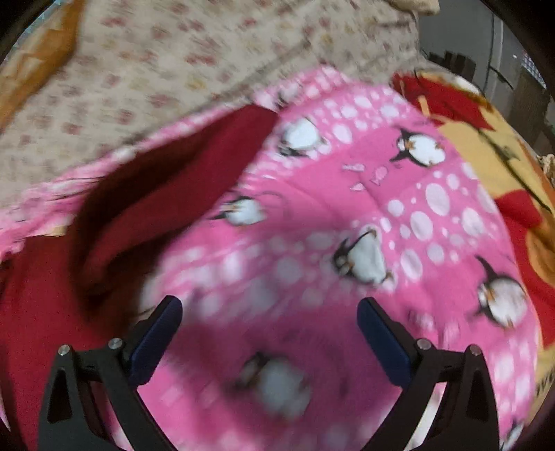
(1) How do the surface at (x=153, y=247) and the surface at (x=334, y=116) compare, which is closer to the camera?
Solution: The surface at (x=153, y=247) is nearer.
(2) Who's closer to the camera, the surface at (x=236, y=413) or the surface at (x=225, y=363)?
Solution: The surface at (x=236, y=413) is closest.
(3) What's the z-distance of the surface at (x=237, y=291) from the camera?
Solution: Looks like 0.147 metres.
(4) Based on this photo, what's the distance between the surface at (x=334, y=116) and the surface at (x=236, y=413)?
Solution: Around 0.285 metres, point to point.
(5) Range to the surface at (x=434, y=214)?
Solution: Somewhere near 0.126 metres.
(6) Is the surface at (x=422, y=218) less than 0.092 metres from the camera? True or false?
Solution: False.
